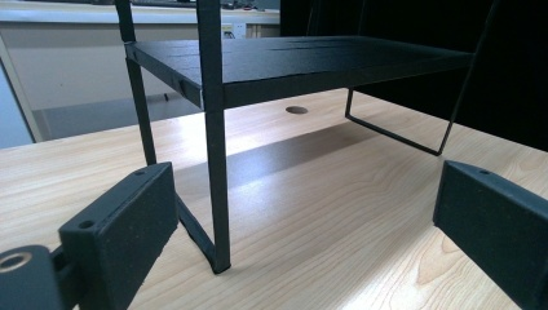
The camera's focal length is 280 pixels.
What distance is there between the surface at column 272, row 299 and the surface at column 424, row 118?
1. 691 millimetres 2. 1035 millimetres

1

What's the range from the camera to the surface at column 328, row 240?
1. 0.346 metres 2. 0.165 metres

1

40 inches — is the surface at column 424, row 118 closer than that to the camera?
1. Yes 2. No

1

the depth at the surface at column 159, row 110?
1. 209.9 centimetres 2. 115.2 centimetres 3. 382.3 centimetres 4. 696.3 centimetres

1

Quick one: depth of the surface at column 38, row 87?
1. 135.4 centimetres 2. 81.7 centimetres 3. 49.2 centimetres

1

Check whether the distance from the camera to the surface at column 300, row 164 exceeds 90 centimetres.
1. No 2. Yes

1

